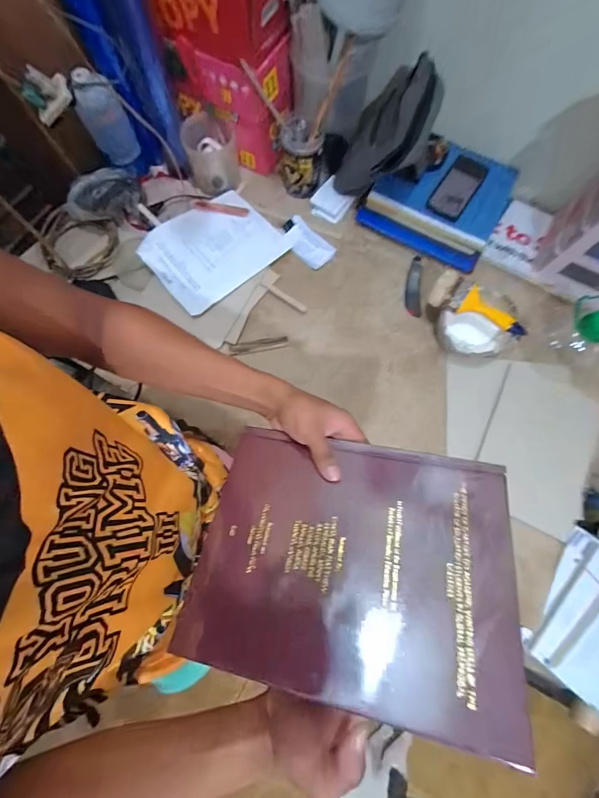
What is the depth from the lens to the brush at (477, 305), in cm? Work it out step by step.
Edges: (425, 311), (524, 326)
Real span across the view ≈ 19.8 cm
Span in the image = √((524 - 425)² + (326 - 311)²) = 100 px
Focal length ≈ 330 px
Depth = focal length · real span / span in the image = 330 · 19.8 / 100 = 65.3 cm
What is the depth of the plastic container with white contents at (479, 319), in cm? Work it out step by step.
Edges: (434, 329), (524, 329)
Real span across the view ≈ 18.6 cm
Span in the image = 524 - 434 = 90 px
Depth = focal length · real span / span in the image = 330 · 18.6 / 90 = 68.2 cm
